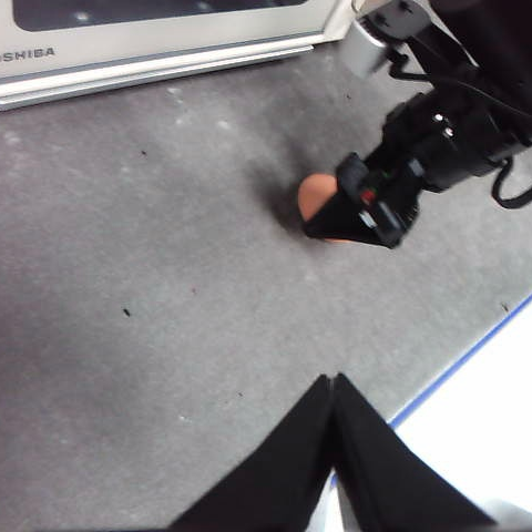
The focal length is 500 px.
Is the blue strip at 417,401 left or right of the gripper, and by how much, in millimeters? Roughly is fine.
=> right 61 mm
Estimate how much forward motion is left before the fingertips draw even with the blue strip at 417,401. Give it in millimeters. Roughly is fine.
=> 208 mm
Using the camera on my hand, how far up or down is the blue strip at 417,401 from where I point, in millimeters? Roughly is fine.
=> down 153 mm
